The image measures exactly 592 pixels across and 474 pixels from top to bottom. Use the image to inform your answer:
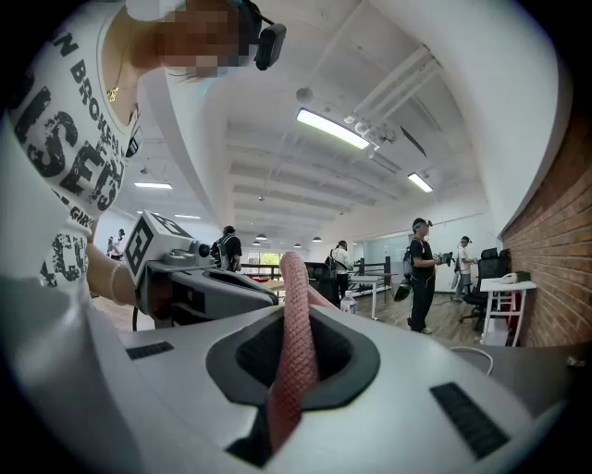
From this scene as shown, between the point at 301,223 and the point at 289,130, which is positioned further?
the point at 301,223

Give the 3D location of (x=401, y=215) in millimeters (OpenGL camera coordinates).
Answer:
(4033, 726, -4600)

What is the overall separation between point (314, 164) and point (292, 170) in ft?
2.748

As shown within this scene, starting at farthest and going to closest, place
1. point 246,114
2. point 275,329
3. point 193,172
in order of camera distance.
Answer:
point 246,114 → point 193,172 → point 275,329

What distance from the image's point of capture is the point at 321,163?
123.70 inches

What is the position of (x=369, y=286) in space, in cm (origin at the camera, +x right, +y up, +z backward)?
(247.2, -179.7, -428.1)

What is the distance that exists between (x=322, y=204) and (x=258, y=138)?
3.394 m

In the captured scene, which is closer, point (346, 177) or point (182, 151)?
point (182, 151)

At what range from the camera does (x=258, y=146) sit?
2703mm

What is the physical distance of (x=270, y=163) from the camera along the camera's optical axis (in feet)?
11.123

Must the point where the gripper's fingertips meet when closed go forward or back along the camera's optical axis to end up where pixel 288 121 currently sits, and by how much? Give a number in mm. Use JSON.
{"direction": "forward", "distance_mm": 2011}

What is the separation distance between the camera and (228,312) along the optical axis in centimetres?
10.0

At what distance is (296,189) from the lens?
4.612 meters

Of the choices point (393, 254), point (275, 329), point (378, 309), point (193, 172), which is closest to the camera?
point (275, 329)

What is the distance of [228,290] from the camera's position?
0.101 m

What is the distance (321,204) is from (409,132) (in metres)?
3.721

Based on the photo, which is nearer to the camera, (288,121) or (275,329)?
(275,329)

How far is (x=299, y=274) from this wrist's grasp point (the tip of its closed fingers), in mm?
22

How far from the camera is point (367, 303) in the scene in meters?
3.390

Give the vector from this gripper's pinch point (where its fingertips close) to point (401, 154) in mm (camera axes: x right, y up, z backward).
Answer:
(1941, 1532, -1894)

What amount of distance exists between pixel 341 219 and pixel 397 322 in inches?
175.59

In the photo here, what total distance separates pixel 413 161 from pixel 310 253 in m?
4.507

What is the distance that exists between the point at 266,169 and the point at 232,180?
3.842 feet

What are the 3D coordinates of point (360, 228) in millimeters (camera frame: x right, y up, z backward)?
(2603, 242, -5447)

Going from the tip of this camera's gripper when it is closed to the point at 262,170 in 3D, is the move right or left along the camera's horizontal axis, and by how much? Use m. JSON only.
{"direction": "left", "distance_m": 0.973}

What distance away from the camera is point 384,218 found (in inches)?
199.92

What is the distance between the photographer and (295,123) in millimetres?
2163
